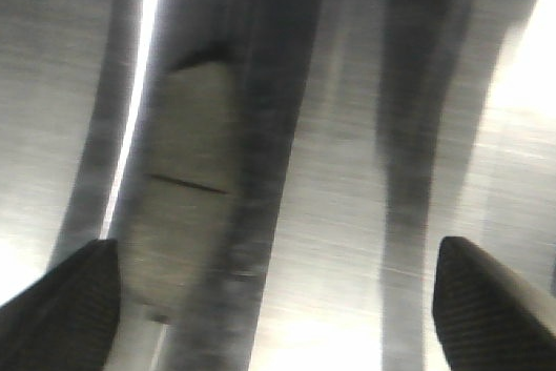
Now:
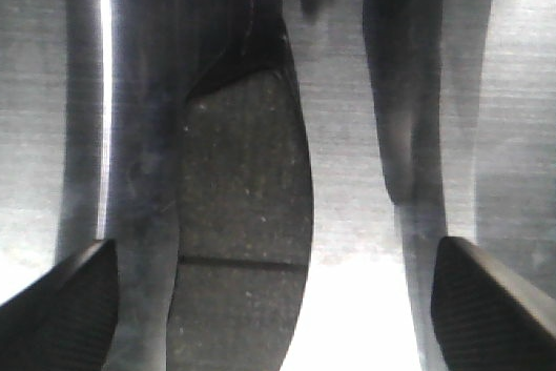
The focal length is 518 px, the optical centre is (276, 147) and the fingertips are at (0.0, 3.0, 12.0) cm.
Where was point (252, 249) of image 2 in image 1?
[198, 176]
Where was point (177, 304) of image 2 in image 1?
[139, 206]
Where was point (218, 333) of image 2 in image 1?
[167, 232]
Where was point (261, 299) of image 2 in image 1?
[199, 211]
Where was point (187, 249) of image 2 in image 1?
[154, 168]
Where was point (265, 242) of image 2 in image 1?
[208, 172]
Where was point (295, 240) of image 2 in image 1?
[227, 175]
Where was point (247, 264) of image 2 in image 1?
[193, 186]
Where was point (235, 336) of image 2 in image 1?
[180, 236]
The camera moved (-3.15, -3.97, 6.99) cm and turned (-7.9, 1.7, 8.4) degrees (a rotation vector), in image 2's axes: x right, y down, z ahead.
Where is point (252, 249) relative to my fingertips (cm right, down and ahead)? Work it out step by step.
In image 1: (198, 176)
Lens distortion: small
Without the rotation = (198, 176) rotated by (7.9, -1.7, -8.4) degrees = (182, 117)
Parallax in y = 117 - 249 = -132 px
Pixels from centre = 117 - 147 = -30 px
Depth = (focal length * move down - pixels from centre * move ahead) / parallax = (518 * (-3.97) - (-30) * 6.99) / (-132) = (-2056.46 - (-209.7)) / (-132) = -1846.76 / (-132) = 14.0 cm
Right of the camera = (x - centre x) * depth / focal length = (252 - 276) * 14.0 / 518 = -0.6 cm
Down from the camera = (y - centre y) * depth / focal length = (249 - 147) * 14.0 / 518 = 2.8 cm
From the fingertips = (right, down, depth) - fingertips = (-0.6, 2.8, 14.0) - (0.0, 3.0, 12.0) = (-0.6, -0.2, 2.0) cm
Between the fingers? no
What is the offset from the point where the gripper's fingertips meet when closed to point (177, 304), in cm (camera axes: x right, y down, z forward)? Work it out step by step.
In image 1: (139, 206)
Lens distortion: small
Without the rotation = (139, 206) rotated by (7.9, -1.7, -8.4) degrees = (129, 155)
Parallax in y = 155 - 304 = -149 px
Pixels from centre = 155 - 147 = 8 px
Depth = (focal length * move down - pixels from centre * move ahead) / parallax = (518 * (-3.97) - 8 * 6.99) / (-149) = (-2056.46 - 55.92) / (-149) = -2112.38 / (-149) = 14.2 cm
Right of the camera = (x - centre x) * depth / focal length = (177 - 276) * 14.2 / 518 = -2.7 cm
Down from the camera = (y - centre y) * depth / focal length = (304 - 147) * 14.2 / 518 = 4.3 cm
From the fingertips = (right, down, depth) - fingertips = (-2.7, 4.3, 14.2) - (0.0, 3.0, 12.0) = (-2.7, 1.3, 2.2) cm
Between the fingers? no
